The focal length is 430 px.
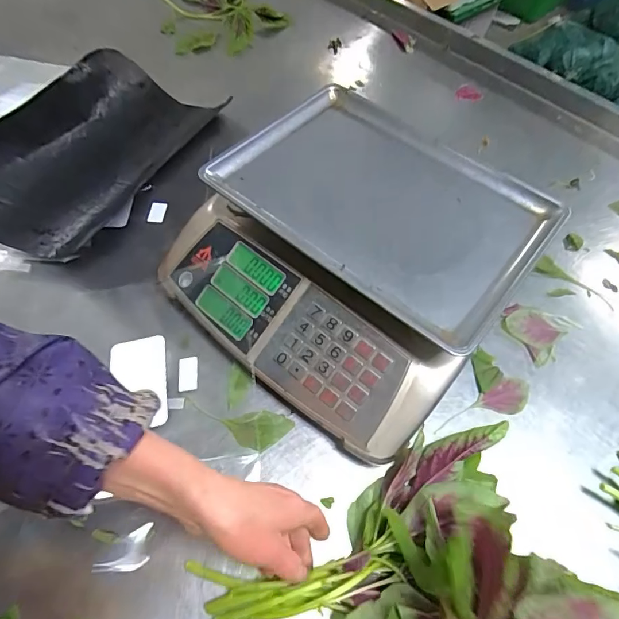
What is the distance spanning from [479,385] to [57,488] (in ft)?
1.336

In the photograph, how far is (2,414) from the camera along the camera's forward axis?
24.9 centimetres

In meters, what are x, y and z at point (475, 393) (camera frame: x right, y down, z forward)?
(0.183, 0.093, 0.473)

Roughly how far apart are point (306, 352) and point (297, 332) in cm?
2.3

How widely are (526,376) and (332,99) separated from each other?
41.4cm

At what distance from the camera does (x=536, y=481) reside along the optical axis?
434 millimetres

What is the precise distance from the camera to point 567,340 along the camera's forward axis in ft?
1.686

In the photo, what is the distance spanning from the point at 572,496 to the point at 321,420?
0.866ft

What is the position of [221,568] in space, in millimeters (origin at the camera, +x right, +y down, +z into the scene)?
(-76, 224, 370)

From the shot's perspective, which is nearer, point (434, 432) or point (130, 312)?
point (434, 432)

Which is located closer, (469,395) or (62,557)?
(62,557)

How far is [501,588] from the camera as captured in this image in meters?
0.292

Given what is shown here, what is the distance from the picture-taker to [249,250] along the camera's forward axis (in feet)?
1.546

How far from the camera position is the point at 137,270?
21.21 inches

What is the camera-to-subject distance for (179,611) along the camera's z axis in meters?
0.356

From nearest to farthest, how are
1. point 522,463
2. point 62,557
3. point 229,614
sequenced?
point 229,614 → point 62,557 → point 522,463

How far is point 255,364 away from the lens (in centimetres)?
44.7

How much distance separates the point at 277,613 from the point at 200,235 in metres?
0.378

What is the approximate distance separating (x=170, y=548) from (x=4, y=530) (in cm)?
15.0

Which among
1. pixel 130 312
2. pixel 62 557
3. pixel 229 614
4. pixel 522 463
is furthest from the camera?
pixel 130 312

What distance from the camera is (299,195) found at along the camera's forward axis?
496 mm

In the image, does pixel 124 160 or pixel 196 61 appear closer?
pixel 124 160

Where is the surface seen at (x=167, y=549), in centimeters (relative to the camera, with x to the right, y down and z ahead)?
(-12.7, 21.4, 38.1)
